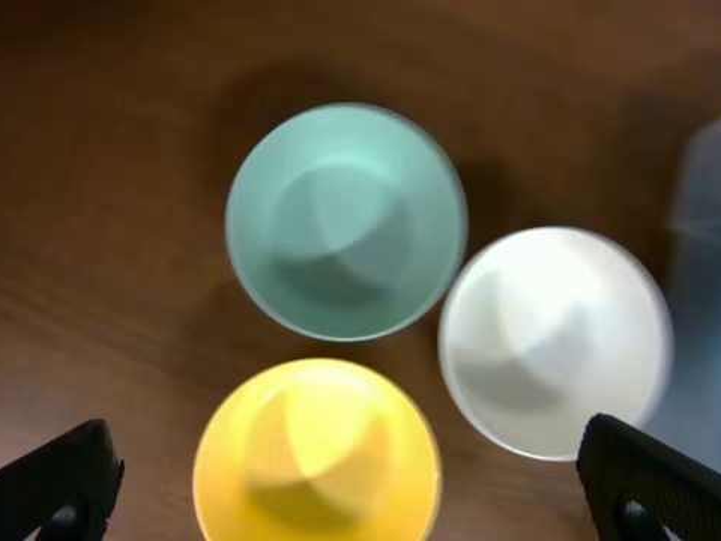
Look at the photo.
the green cup located at <347, 203> forward distance from tips along the gripper's pointing direction (cm) ... 21
